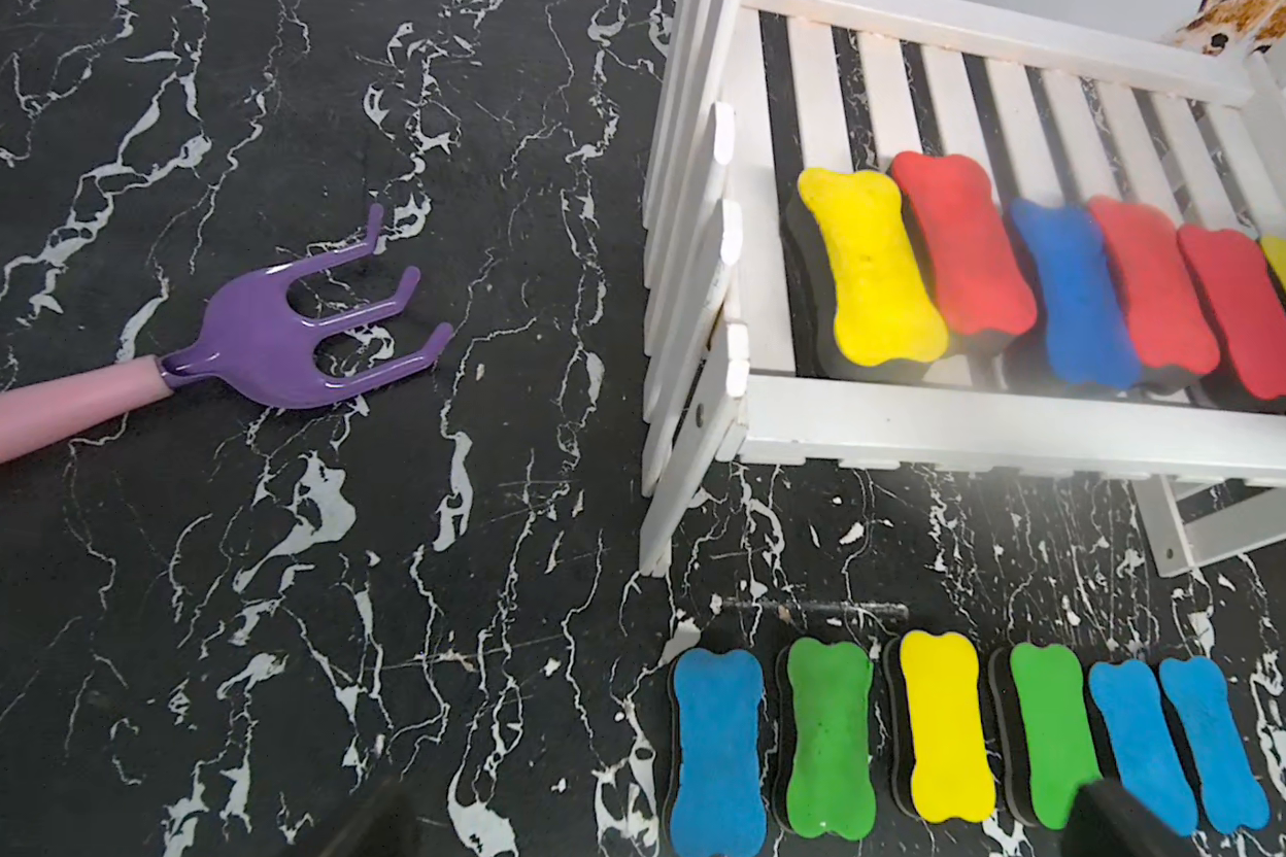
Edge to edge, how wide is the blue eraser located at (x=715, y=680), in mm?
Approximately 32mm.
